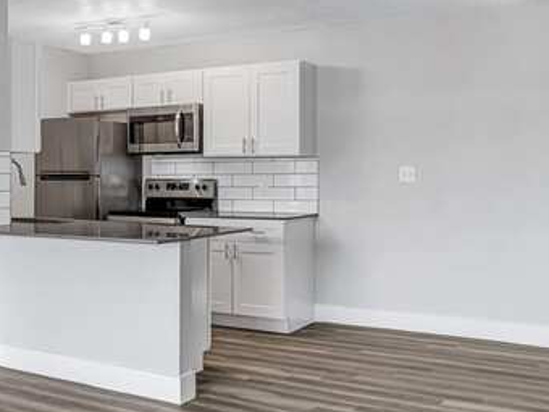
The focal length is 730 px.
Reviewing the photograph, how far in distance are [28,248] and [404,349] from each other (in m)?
2.51

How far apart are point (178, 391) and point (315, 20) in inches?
123

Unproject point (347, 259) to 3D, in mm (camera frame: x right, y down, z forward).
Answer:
(554, 406, 5751)

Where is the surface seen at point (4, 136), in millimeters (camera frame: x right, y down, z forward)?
(-1611, -413, 4203)

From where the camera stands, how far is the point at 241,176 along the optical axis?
241 inches

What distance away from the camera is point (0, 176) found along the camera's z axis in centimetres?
422

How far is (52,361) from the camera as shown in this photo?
4.03 m

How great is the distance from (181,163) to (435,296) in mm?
2365

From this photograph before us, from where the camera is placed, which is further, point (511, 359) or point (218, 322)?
point (218, 322)

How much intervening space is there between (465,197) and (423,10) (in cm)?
136

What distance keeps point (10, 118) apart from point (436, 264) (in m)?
3.15

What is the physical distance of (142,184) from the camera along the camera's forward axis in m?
6.48

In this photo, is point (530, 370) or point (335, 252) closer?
point (530, 370)

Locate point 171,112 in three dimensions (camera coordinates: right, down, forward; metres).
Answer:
(-0.85, -0.78, 5.99)

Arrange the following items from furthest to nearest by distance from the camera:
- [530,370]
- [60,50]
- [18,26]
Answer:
1. [60,50]
2. [18,26]
3. [530,370]

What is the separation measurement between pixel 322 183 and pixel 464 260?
1192 mm

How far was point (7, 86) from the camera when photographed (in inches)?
165

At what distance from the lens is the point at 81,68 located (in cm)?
672

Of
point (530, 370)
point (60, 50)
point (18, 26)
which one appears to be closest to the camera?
point (530, 370)

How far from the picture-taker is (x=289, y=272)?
5.39 meters

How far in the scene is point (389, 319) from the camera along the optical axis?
562cm

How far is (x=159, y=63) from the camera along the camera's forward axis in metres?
6.44
